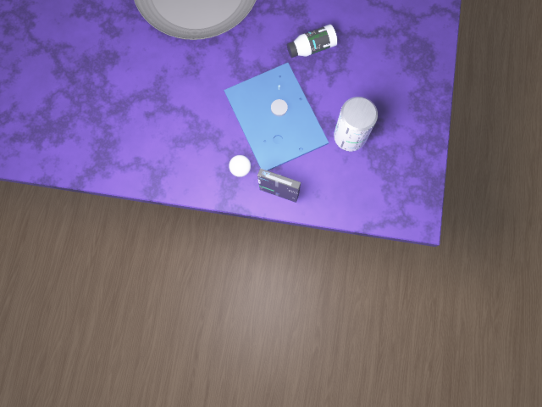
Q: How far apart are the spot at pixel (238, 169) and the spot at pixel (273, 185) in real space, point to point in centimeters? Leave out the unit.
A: 8.8
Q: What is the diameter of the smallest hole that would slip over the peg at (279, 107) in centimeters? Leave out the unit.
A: 3.4
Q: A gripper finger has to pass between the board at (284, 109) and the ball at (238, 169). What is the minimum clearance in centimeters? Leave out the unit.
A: 1.7
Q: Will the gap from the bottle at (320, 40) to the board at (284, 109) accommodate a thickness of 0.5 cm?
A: Yes.
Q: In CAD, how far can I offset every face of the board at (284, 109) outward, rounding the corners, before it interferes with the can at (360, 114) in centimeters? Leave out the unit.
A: 1.4
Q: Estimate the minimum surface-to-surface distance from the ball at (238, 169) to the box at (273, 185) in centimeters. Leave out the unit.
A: 3.1
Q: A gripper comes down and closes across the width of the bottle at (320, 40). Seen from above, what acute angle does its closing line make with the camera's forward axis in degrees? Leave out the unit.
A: 21
